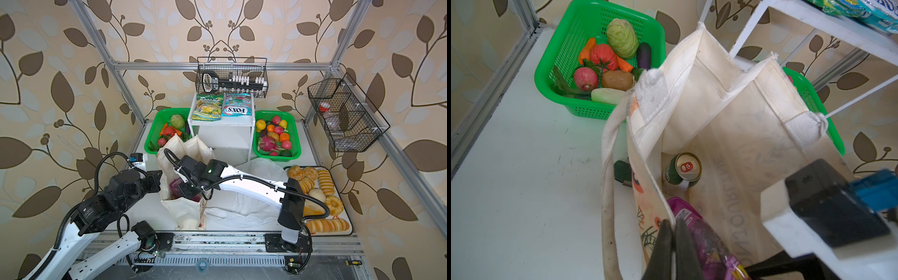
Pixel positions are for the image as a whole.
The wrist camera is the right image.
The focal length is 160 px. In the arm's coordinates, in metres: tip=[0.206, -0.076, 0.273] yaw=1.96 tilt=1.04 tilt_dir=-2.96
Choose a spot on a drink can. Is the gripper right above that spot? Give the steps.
Drink can: at (684, 169)
Where the gripper would land: (629, 238)
Gap right in the picture ≈ 0.075 m
Gap up in the picture ≈ 0.101 m
Picture right, in the arm's axes = (cos(yaw), sin(yaw)) = (cos(1.96), sin(1.96)) = (-0.379, 0.925)
Picture up, in the arm's axes = (-sin(yaw), cos(yaw)) = (-0.925, -0.379)
Move = gap right · picture right + gap up · picture up = 0.075 · (-0.379, 0.925) + 0.101 · (-0.925, -0.379) = (-0.122, 0.031) m
Target = tip + move = (0.206, -0.076) + (-0.122, 0.031) = (0.084, -0.045) m
Distance to move = √((-0.122)² + 0.031²) = 0.126 m
Lined up (within 0.02 m)? 0.126 ≥ 0.02, so no
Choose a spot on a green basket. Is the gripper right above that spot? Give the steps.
Green basket: at (552, 80)
Where the gripper would land: (629, 238)
Gap right in the picture ≈ -0.201 m
Gap up in the picture ≈ 0.267 m
Picture right, in the arm's axes = (cos(yaw), sin(yaw)) = (cos(1.96), sin(1.96)) = (-0.379, 0.925)
Picture up, in the arm's axes = (-sin(yaw), cos(yaw)) = (-0.925, -0.379)
Move = gap right · picture right + gap up · picture up = -0.201 · (-0.379, 0.925) + 0.267 · (-0.925, -0.379) = (-0.171, -0.287) m
Target = tip + move = (0.206, -0.076) + (-0.171, -0.287) = (0.035, -0.363) m
Distance to move = √((-0.171)² + (-0.287)²) = 0.334 m
Lined up (within 0.02 m)? 0.334 ≥ 0.02, so no
